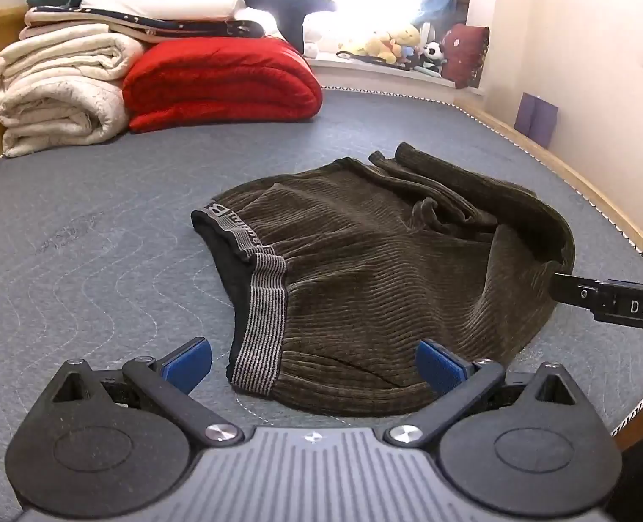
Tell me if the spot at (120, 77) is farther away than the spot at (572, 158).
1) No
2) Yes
1) No
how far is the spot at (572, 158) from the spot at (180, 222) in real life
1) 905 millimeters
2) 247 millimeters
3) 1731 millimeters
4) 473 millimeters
3) 1731 millimeters
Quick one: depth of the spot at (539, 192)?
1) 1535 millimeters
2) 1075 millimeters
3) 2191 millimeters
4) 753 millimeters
4) 753 millimeters
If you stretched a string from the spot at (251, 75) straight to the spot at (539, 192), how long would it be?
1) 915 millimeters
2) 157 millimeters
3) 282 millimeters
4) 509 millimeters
1) 915 millimeters
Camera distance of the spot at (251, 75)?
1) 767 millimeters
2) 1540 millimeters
1) 767 millimeters
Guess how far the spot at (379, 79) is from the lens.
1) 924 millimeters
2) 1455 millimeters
2) 1455 millimeters
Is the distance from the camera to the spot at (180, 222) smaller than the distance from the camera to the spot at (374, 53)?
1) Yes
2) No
1) Yes
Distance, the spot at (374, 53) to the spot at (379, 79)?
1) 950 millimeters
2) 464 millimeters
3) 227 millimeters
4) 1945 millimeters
3) 227 millimeters
